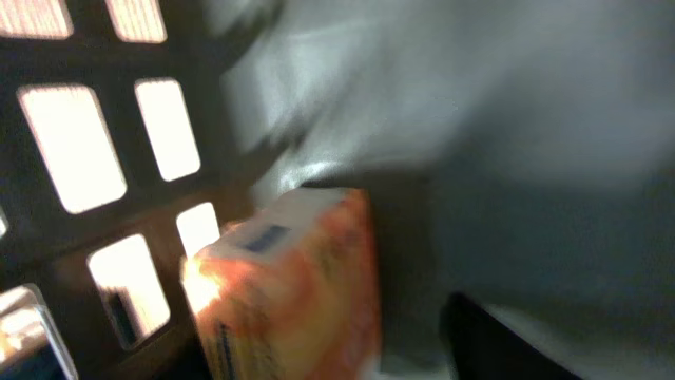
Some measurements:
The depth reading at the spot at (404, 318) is 11 centimeters.
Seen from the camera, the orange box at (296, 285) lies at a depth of 7 centimeters.
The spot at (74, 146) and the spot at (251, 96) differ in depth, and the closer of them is the spot at (74, 146).
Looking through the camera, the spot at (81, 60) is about 7 centimeters away.
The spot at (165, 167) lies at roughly 9 centimeters from the camera.
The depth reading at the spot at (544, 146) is 8 centimeters.
